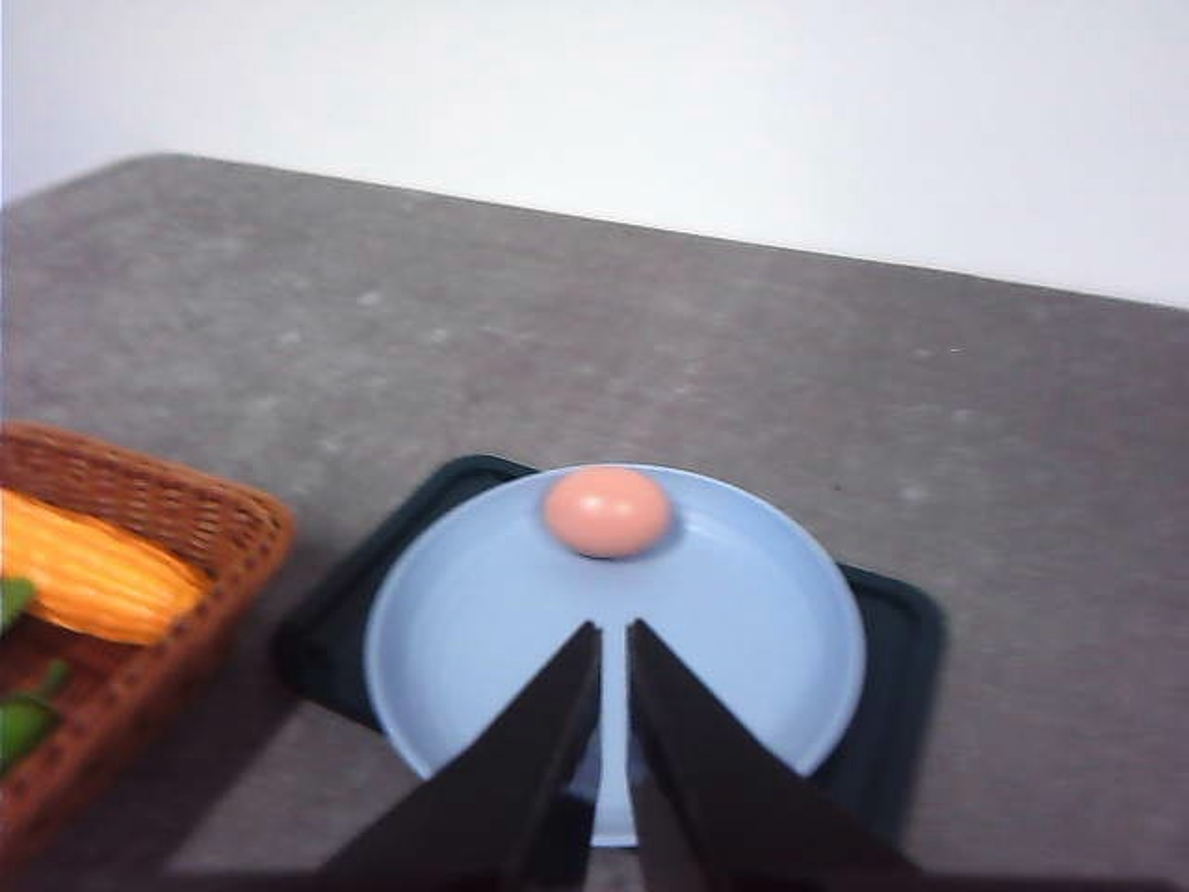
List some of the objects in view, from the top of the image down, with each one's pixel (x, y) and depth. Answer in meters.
1. pink oval object: [599, 510]; 0.383 m
2. yellow corn: [90, 575]; 0.344 m
3. green pepper: [15, 593]; 0.342 m
4. light blue plate: [744, 595]; 0.384 m
5. black tray: [318, 647]; 0.370 m
6. brown basket: [116, 697]; 0.285 m
7. green pepper: [26, 718]; 0.299 m

